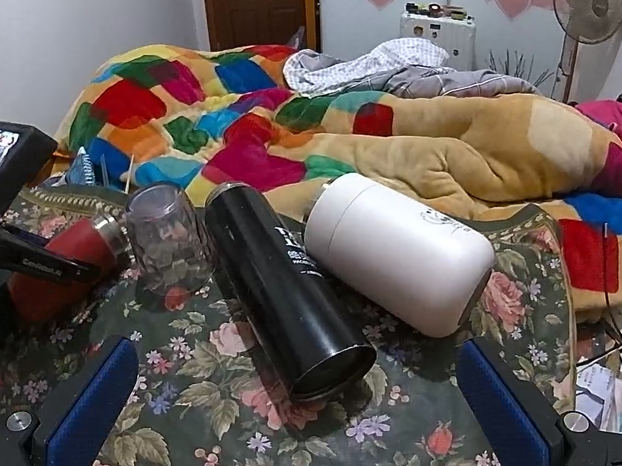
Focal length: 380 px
Q: Which way would a fan aimed from the red cup at the black bottle at pixel (x=287, y=296) push the air, right or left as seen by the camera?
(1) right (2) left
A: (1) right
Q: Which way could the red cup slide in the image and risk hitting the black bottle at pixel (x=287, y=296), left or right?
(1) right (2) left
A: (1) right
